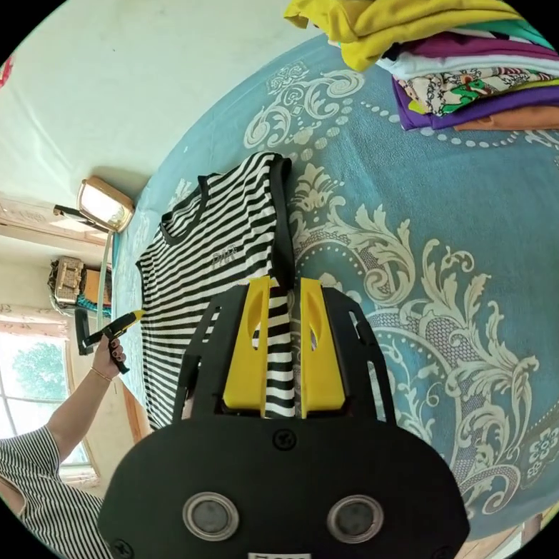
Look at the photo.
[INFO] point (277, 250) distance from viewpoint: 19 cm.
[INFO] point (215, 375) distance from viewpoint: 6 cm.
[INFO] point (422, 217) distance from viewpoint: 13 cm.
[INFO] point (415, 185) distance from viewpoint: 13 cm.
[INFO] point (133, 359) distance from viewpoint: 54 cm.
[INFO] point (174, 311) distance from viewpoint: 35 cm.
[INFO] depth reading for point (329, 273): 17 cm.
